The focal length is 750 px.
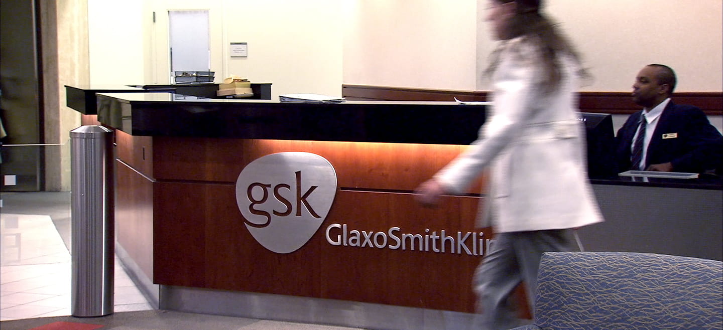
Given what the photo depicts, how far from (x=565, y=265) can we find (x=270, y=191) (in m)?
2.17

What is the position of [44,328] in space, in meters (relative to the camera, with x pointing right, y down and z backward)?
(-1.55, 0.80, -3.66)

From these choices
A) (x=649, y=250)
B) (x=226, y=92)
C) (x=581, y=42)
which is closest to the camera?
(x=649, y=250)

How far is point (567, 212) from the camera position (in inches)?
86.5

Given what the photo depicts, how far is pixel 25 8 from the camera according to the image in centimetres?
884

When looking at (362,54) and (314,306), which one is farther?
(362,54)

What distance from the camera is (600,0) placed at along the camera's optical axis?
593 centimetres

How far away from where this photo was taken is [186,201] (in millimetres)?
3863

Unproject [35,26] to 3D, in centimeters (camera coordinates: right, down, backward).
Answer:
(-388, -165, -891)

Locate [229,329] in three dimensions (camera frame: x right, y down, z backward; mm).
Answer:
(-647, 806, -3656)

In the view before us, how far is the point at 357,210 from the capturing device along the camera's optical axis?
3.59m

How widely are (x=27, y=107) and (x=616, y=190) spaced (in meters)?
8.08

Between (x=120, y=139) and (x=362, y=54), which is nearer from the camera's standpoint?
(x=120, y=139)

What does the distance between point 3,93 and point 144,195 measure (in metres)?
5.86

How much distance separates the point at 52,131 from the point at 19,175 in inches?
196

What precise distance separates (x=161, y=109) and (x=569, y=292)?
2519mm

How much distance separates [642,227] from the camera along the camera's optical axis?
2645 mm

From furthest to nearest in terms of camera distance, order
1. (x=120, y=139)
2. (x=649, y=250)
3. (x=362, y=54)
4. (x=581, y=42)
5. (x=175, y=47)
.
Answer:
1. (x=175, y=47)
2. (x=362, y=54)
3. (x=581, y=42)
4. (x=120, y=139)
5. (x=649, y=250)

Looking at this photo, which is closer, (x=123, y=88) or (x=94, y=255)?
(x=94, y=255)

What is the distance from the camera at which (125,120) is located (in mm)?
3859

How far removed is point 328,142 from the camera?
3605 mm

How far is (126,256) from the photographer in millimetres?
4965

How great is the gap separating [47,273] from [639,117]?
3718mm
